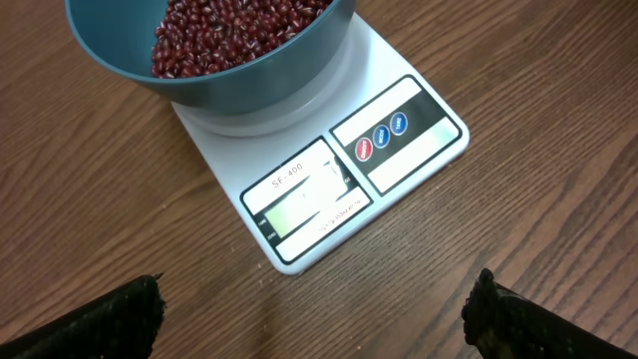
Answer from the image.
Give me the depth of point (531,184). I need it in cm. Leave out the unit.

20.4

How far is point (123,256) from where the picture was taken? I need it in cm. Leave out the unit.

23.2

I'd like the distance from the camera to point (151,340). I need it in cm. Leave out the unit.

9.2

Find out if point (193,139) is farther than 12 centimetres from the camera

yes

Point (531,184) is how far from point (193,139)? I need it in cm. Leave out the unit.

22.8

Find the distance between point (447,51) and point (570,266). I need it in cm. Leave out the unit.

16.6

